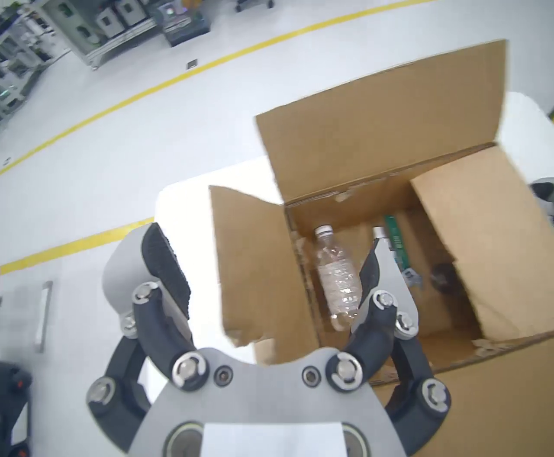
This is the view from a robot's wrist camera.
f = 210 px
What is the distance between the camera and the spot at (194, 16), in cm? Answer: Approximately 186.9 centimetres
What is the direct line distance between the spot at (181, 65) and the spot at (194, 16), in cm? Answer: Approximately 53.6 centimetres
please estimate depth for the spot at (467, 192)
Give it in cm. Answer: Approximately 23.5 centimetres
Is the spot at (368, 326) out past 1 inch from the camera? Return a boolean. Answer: True
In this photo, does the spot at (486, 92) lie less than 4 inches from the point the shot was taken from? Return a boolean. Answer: False
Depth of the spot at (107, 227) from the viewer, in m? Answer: Approximately 1.443 metres
